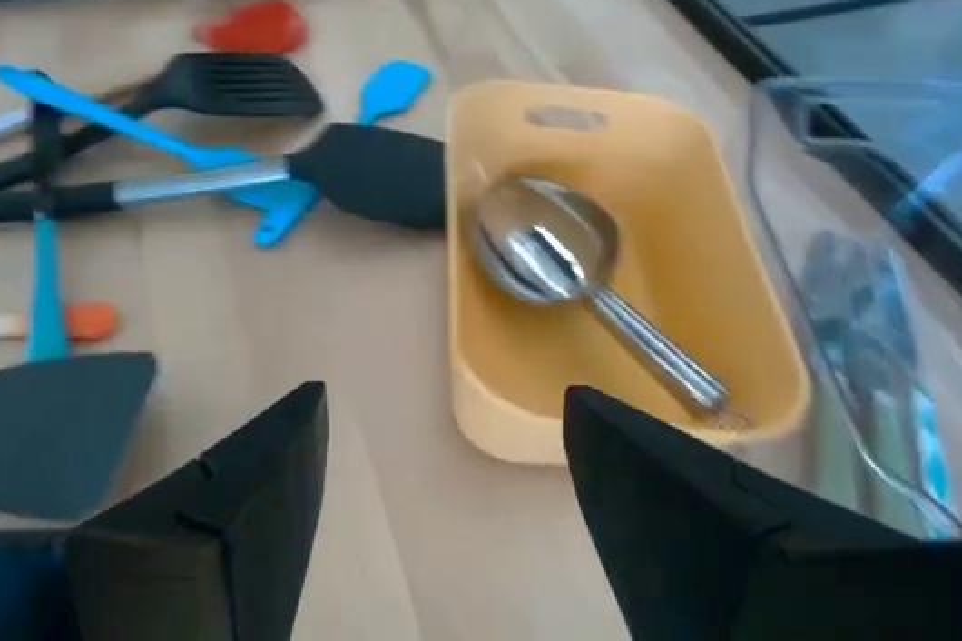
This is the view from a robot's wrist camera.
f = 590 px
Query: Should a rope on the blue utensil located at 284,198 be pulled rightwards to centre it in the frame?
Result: Yes
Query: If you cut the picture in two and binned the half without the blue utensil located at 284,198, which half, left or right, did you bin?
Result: Right
